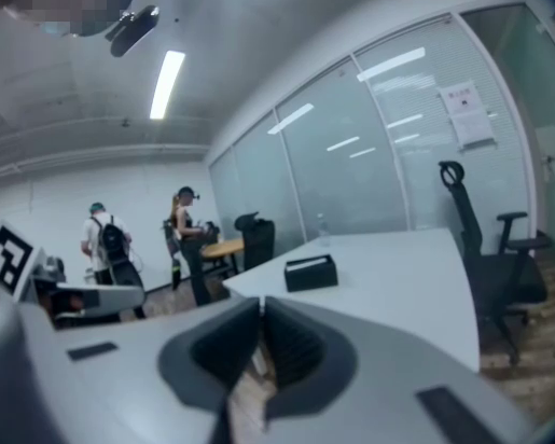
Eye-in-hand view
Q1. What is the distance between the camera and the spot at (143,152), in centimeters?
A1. Maybe 241.7 centimeters.

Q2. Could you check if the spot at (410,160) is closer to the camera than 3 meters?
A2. Yes

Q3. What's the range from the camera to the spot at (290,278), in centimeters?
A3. Maybe 61.5 centimeters.

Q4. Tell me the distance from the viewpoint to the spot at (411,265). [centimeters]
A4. Roughly 55.4 centimeters.

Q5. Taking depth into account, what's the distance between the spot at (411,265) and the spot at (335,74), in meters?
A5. Somewhere around 1.785 meters.

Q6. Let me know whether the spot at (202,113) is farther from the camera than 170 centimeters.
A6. Yes

